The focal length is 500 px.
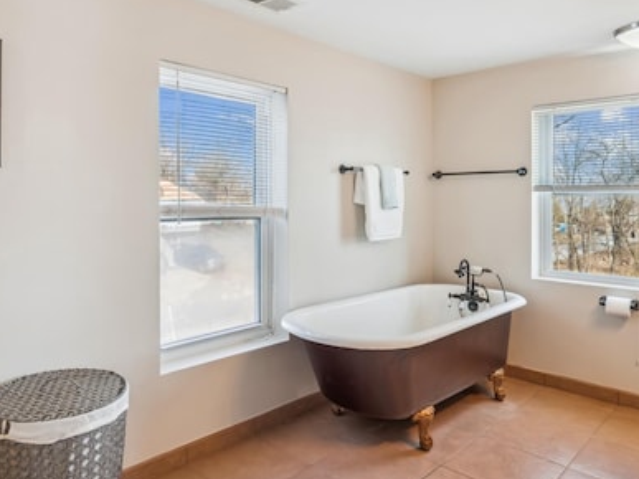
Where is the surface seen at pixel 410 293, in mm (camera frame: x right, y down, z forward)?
(641, 375, 3604)

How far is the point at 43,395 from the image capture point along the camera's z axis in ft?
5.62

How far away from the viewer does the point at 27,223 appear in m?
1.85

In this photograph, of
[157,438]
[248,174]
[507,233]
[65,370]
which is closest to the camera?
[65,370]

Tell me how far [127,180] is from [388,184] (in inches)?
71.6

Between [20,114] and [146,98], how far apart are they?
1.73 ft

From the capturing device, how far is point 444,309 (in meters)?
3.59

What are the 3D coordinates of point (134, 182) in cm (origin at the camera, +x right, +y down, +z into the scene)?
(-82, -26, 216)

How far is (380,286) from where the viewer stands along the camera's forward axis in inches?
141

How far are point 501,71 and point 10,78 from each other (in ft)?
10.3

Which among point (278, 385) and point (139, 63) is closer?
point (139, 63)

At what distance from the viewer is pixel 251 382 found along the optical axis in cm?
272

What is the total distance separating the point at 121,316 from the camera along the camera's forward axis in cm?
216

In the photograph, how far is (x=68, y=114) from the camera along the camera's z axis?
1.93 m

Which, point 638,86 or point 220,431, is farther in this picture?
point 638,86

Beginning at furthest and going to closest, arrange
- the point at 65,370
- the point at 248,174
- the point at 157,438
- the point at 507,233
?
the point at 507,233 → the point at 248,174 → the point at 157,438 → the point at 65,370

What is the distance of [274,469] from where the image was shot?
241 centimetres

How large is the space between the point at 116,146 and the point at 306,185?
119 cm

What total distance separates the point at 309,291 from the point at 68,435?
1.66 metres

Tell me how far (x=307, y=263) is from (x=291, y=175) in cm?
54

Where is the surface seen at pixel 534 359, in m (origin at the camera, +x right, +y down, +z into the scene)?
(1.49, 0.83, 3.59)

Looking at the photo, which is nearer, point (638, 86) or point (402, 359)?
point (402, 359)

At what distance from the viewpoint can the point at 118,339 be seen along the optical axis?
2.15 meters
